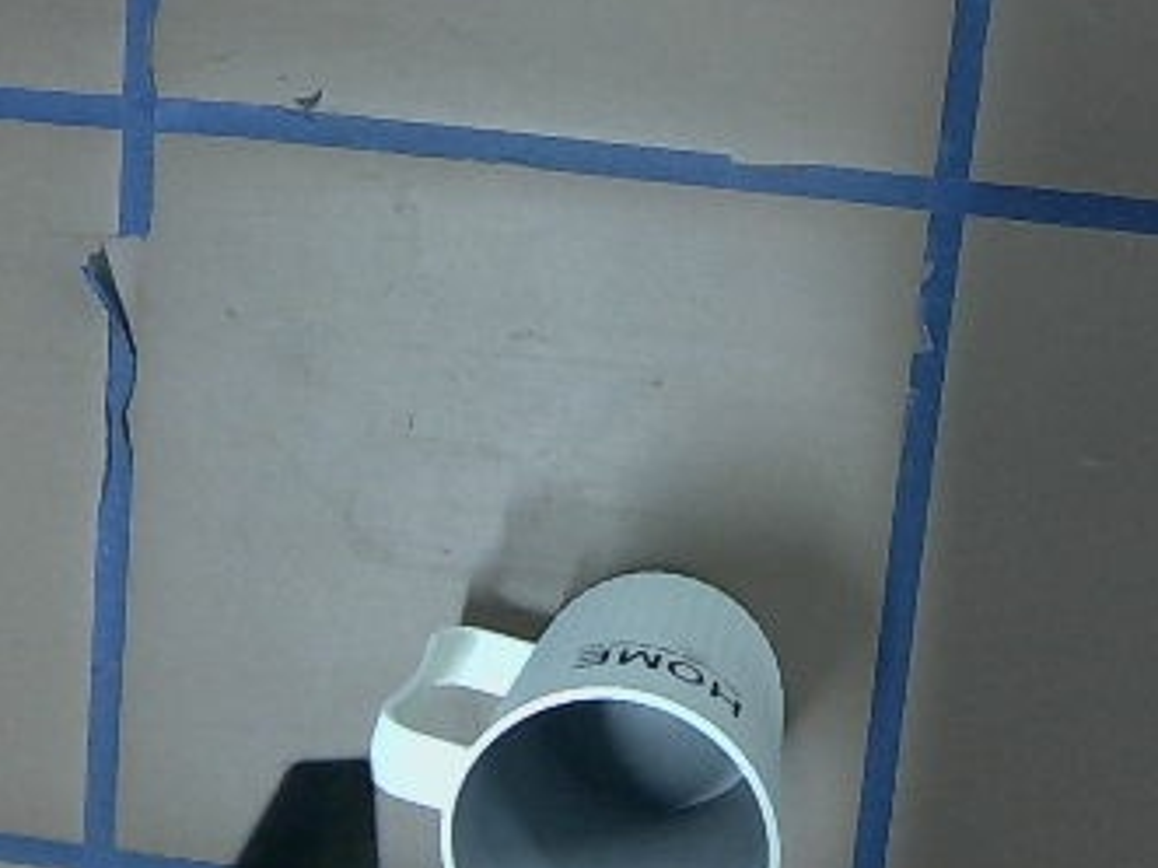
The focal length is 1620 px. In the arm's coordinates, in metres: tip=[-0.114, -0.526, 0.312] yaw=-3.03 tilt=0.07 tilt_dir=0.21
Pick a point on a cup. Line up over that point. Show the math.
Cup: at (610, 806)
Spot straight below the gripper: (856, 292)
Offset right in the picture ≈ -0.074 m
Offset up in the picture ≈ -0.153 m
Picture right, in the arm's axes = (cos(yaw), sin(yaw)) = (cos(-3.03), sin(-3.03)) = (-0.994, -0.111)
Picture up, in the arm's axes = (-sin(yaw), cos(yaw)) = (0.111, -0.994)
Move = offset right × picture right + offset up × picture up = -0.074 × (-0.994, -0.111) + (-0.153) × (0.111, -0.994) = (0.057, 0.160) m
New position = tip + move = (-0.114, -0.526) + (0.057, 0.160) = (-0.057, -0.366) m
Length of the move = √(0.057² + 0.160²) = 0.170 m
Already lined up (within 0.02 m)? 0.170 ≥ 0.02, so no
